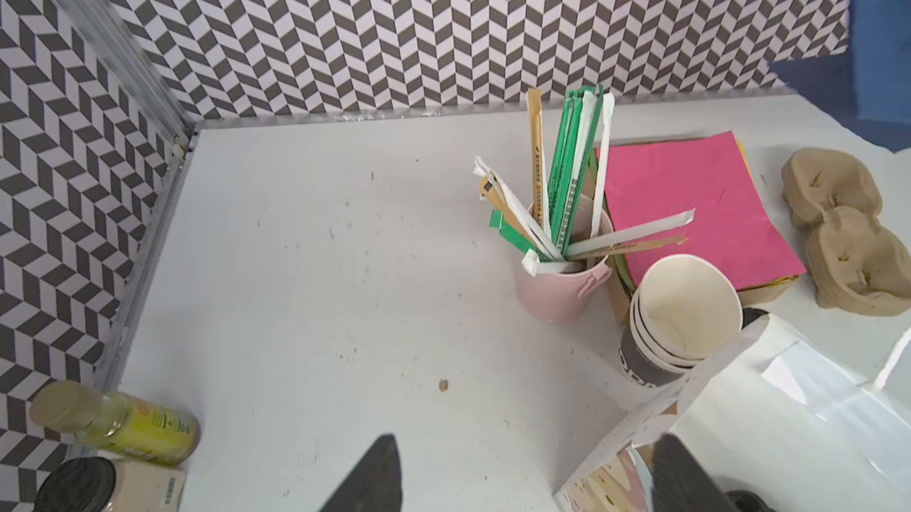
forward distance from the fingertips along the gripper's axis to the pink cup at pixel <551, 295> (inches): 12.3
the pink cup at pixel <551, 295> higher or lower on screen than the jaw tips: higher
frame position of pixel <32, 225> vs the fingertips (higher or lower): higher
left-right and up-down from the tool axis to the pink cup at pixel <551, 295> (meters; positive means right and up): (0.049, -0.215)
